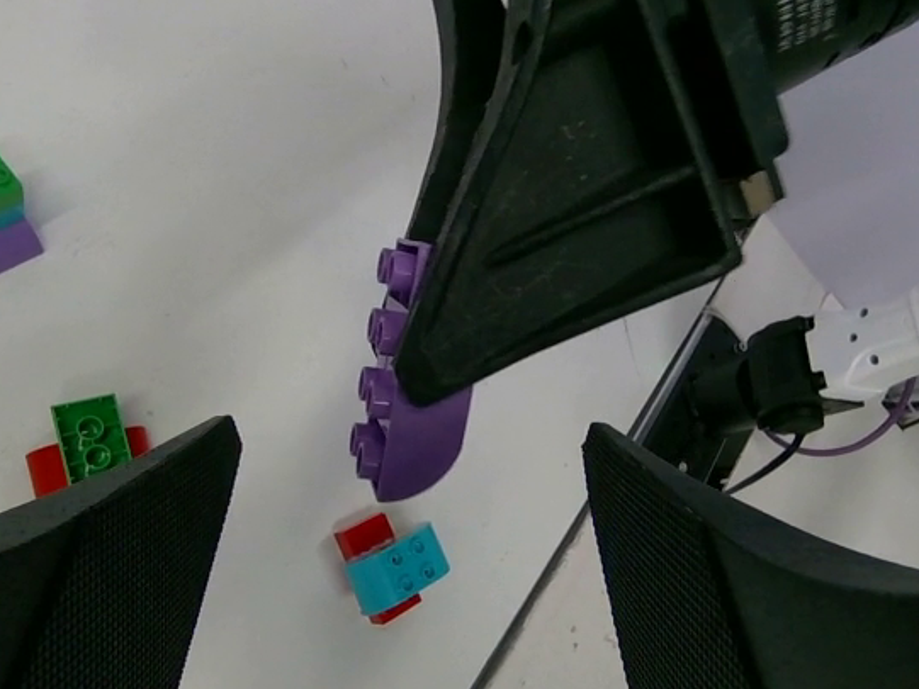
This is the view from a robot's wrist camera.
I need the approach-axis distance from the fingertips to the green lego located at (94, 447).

10.0 centimetres.

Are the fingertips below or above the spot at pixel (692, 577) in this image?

Above.

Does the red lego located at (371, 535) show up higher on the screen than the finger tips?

No.

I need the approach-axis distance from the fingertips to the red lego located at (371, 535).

10.2 centimetres.

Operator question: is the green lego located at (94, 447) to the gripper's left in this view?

Yes.

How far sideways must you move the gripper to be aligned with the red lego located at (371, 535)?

3.6 centimetres to the left.

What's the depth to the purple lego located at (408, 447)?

16.2 centimetres.

